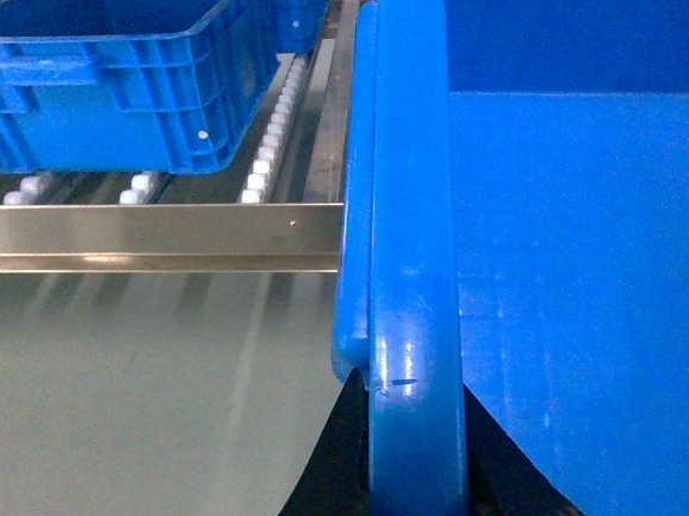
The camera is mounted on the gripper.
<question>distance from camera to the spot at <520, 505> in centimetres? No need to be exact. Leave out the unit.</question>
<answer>6</answer>
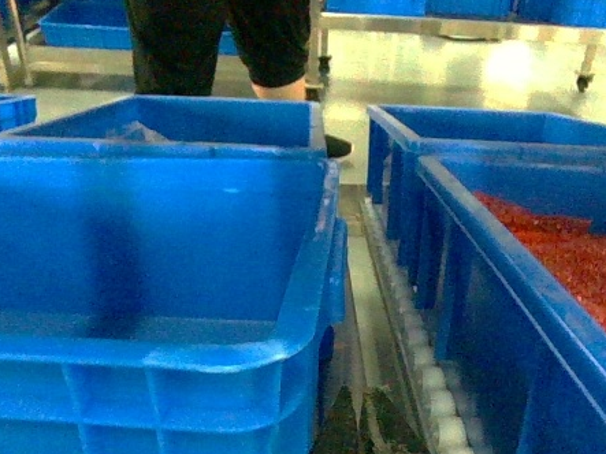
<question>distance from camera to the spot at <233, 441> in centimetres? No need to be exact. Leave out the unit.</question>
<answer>19</answer>
